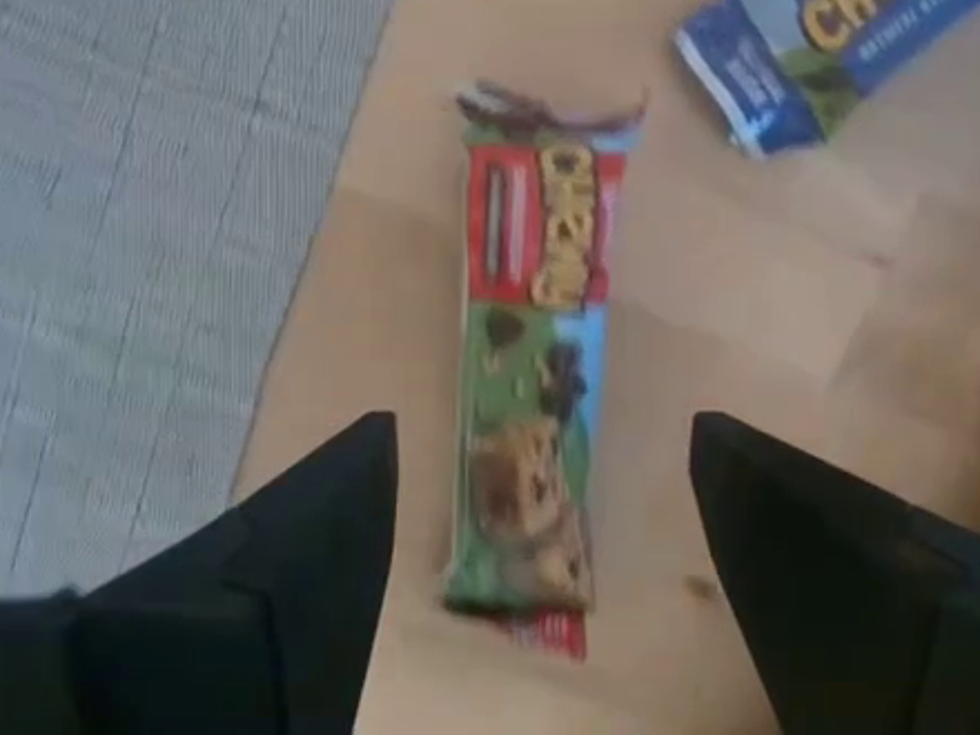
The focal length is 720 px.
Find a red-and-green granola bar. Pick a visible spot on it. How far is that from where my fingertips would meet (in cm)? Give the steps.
Where the fingertips would meet: pixel (537, 454), depth ~ 10.9 cm
Red-and-green granola bar: pixel (535, 390), depth ~ 14.4 cm
Ahead = object depth - fingertip depth = 14.4 - 10.9 = 3.5 cm
Right of the fingertips ~ 0.3 cm
Down from the fingertips ~ -0.7 cm
Total distance = sqrt(ahead**2 + right**2 + down**2) = sqrt(3.5**2 + 0.3**2 + (-0.7)**2) = 3.6 cm
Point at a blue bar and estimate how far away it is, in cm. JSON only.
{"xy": [840, 23], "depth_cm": 13.6}
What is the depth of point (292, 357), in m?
0.159
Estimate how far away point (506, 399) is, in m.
0.145
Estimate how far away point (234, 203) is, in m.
0.153
